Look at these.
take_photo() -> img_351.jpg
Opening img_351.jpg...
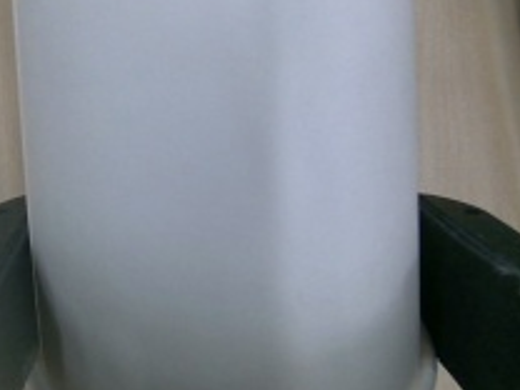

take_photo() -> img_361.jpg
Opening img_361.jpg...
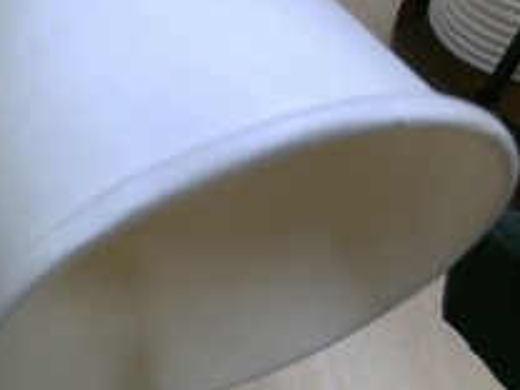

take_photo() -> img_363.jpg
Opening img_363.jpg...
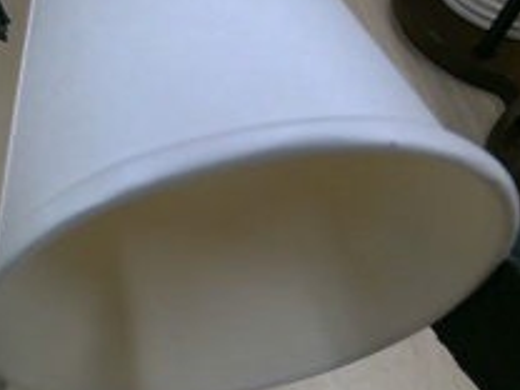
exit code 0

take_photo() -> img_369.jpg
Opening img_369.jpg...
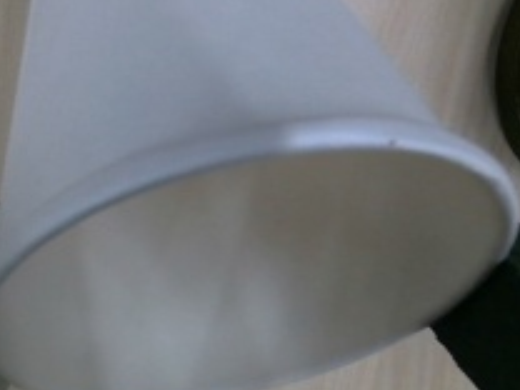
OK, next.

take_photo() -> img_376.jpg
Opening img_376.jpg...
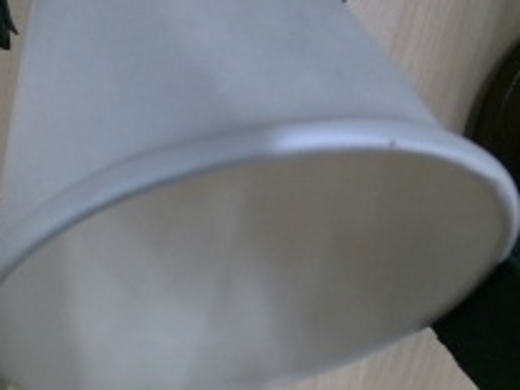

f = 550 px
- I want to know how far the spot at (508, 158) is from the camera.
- 212 mm
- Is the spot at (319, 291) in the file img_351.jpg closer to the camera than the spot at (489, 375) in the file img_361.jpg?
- yes
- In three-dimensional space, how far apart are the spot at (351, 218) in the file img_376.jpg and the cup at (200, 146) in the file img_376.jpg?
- 46 mm
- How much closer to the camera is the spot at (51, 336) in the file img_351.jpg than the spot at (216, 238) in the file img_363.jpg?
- 22 mm
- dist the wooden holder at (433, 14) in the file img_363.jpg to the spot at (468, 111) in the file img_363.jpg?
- 48 mm
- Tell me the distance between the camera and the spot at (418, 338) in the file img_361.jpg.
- 188 mm
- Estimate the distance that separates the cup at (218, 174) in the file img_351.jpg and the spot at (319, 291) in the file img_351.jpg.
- 19 mm
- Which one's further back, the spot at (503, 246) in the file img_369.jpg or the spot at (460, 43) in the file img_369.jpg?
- the spot at (460, 43) in the file img_369.jpg
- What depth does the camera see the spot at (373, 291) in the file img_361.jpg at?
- 101 mm
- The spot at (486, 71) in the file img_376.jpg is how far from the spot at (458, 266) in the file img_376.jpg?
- 149 mm
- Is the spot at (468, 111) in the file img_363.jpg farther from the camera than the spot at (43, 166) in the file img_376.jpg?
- yes
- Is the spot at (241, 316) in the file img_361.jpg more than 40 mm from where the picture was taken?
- yes
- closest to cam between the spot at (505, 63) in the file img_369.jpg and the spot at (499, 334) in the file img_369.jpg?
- the spot at (499, 334) in the file img_369.jpg
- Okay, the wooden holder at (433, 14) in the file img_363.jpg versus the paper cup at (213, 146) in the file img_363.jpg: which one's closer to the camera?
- the paper cup
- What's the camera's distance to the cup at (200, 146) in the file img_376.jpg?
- 48 mm
